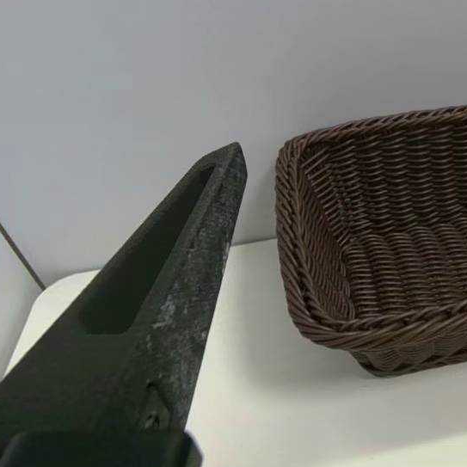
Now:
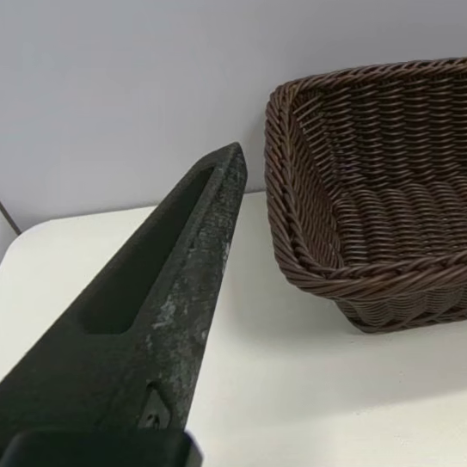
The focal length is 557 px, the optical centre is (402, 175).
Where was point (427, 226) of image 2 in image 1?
[433, 269]
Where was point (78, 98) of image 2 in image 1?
[99, 160]
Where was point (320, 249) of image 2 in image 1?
[330, 299]
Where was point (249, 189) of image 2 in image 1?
[261, 237]
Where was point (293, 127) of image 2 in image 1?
[302, 181]
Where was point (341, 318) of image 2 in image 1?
[352, 364]
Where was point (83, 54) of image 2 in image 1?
[103, 120]
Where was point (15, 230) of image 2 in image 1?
[40, 285]
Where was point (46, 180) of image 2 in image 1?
[68, 237]
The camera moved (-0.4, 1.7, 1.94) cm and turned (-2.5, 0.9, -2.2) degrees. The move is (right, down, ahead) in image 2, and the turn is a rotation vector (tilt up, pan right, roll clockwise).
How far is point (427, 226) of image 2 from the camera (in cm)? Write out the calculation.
Same point in image 1: (433, 269)
Lens distortion: small
With the camera's turn undone = (433, 269) rotated by (2.5, -0.9, 2.2) degrees = (421, 245)
Shift in y = 245 − 226 = 19 px
Pixels from centre = 245 − 175 = 70 px
Depth = (focal length × move down − pixels from centre × move ahead) ÷ shift = (557 × 1.7 − 70 × 1.94) ÷ 19 = (946.9 − 135.8) ÷ 19 = 811.1 ÷ 19 = 42.7 cm
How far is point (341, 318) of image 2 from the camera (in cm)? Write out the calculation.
Same point in image 1: (352, 364)
Lens distortion: small
With the camera's turn undone = (352, 364) rotated by (2.5, -0.9, 2.2) degrees = (337, 335)
Shift in y = 335 − 318 = 17 px
Pixels from centre = 335 − 175 = 160 px
Depth = (focal length × move down − pixels from centre × move ahead) ÷ shift = (557 × 1.7 − 160 × 1.94) ÷ 17 = (946.9 − 310.4) ÷ 17 = 636.5 ÷ 17 = 37.4 cm
